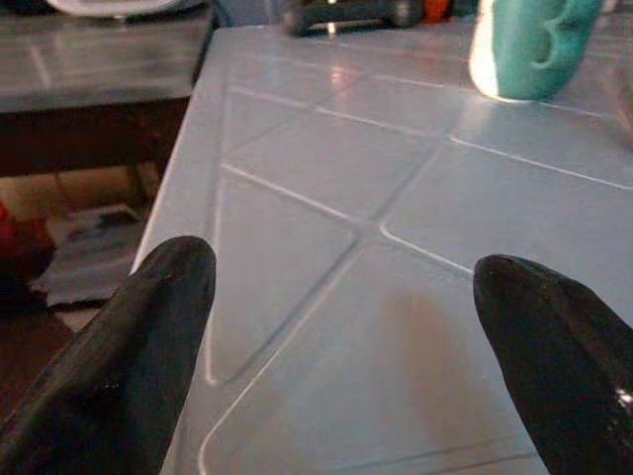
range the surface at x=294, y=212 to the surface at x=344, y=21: 45.3 cm
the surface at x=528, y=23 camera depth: 25.0 cm
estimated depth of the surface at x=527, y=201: 18.9 cm
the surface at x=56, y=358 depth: 6.1 cm
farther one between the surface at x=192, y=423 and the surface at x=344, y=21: The surface at x=344, y=21
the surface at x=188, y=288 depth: 8.2 cm
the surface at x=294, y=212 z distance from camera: 18.7 cm
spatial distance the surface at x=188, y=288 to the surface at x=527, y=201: 16.7 cm
